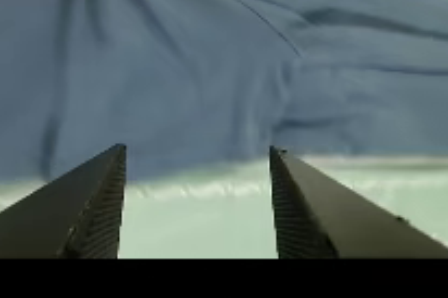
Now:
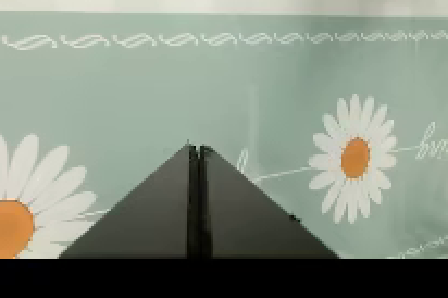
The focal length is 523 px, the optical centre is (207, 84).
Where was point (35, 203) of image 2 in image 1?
out of view
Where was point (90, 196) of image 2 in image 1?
out of view
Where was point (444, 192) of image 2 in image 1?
out of view
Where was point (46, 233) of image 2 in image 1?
out of view
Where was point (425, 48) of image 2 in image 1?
out of view
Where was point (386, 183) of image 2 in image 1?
out of view
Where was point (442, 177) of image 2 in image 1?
out of view
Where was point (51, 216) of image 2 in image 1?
out of view
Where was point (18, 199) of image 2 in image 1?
out of view
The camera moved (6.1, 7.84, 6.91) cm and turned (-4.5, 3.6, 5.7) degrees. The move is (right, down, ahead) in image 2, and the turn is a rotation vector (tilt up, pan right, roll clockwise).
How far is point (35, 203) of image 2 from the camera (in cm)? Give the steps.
Same point in image 1: out of view, so can't triangulate
Depth by eye ~ 32.1 cm
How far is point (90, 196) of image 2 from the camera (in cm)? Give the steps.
Same point in image 1: out of view, so can't triangulate
Depth by eye ~ 34.1 cm
